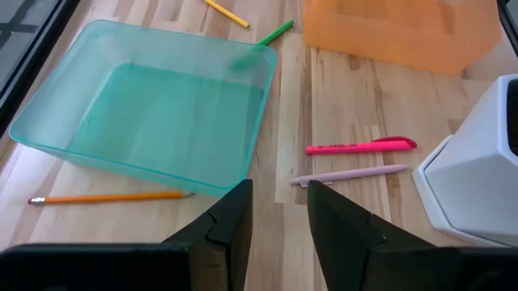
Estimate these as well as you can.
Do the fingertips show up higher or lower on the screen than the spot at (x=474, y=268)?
Higher

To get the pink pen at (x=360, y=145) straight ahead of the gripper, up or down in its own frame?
Down

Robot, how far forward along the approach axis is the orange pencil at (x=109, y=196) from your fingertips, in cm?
Approximately 16.9 centimetres

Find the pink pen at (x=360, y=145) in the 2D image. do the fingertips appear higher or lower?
Lower

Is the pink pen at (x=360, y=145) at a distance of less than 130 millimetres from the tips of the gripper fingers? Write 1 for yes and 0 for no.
0

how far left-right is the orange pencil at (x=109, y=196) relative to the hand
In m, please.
Left: 0.187 metres

